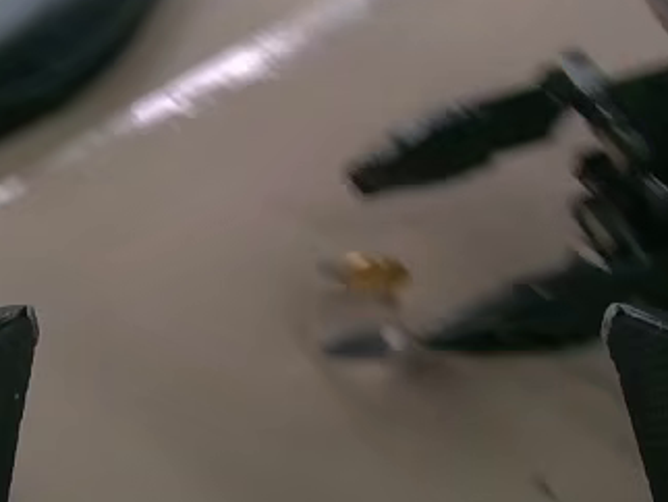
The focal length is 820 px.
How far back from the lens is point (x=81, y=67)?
around 393 mm
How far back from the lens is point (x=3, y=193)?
around 324 mm
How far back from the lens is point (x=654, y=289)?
around 258 mm
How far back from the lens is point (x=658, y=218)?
around 262 mm
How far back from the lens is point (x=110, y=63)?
around 402 mm
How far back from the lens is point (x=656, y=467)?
around 95 mm
